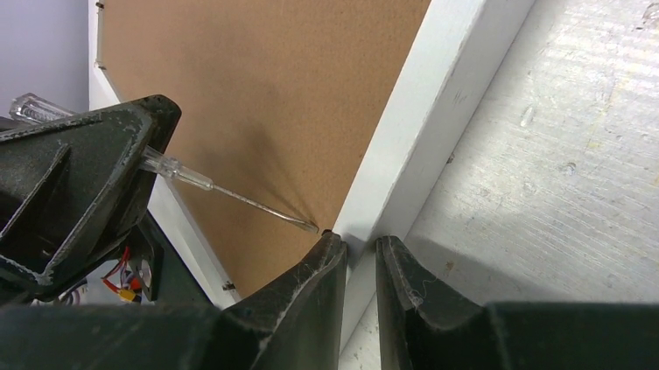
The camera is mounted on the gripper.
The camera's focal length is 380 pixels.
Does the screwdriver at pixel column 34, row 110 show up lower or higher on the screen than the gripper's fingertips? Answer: higher
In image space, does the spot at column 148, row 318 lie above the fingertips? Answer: no
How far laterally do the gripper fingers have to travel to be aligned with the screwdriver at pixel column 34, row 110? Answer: 0.14 m left
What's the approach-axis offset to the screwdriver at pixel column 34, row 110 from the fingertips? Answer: ~0.05 m
